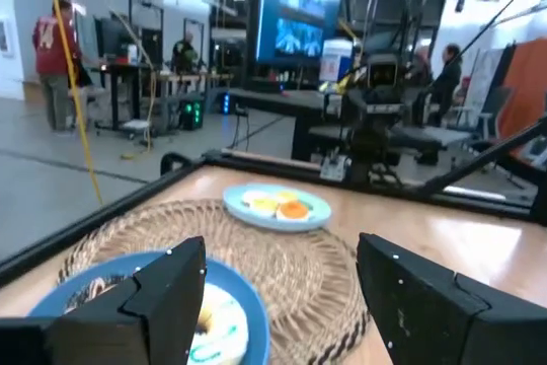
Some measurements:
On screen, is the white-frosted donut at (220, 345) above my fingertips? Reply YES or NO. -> NO.
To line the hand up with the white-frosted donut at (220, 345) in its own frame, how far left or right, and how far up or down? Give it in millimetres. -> The gripper should go 32 mm to the left and 138 mm down.
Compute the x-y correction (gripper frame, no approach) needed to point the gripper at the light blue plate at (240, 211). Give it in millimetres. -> To line the gripper up with the light blue plate at (240, 211) in its own frame, it should move 24 mm to the left and 157 mm down.
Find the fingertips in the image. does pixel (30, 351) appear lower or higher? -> Pixel (30, 351) is lower in the image.
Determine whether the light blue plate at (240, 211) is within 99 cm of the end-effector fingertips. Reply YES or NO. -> YES.
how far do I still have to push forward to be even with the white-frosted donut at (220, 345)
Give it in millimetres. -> 91 mm ahead.
